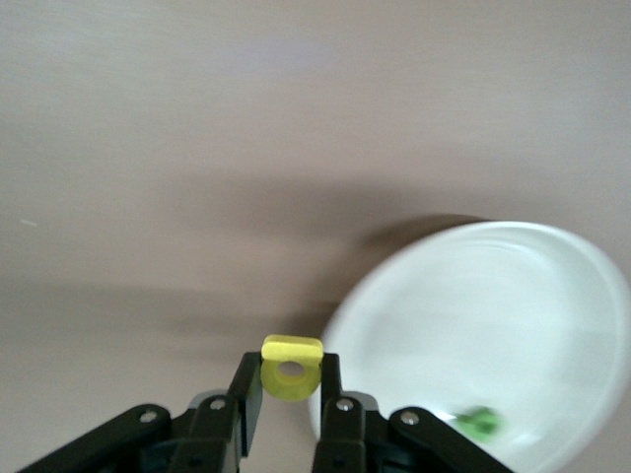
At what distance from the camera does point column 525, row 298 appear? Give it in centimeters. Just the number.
24.0
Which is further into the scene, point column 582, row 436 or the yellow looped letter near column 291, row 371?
point column 582, row 436
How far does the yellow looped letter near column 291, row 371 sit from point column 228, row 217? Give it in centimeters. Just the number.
8.9
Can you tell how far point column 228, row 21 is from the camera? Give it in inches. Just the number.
7.0
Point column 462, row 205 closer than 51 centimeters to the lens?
yes
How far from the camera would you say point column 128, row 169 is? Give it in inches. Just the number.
7.5
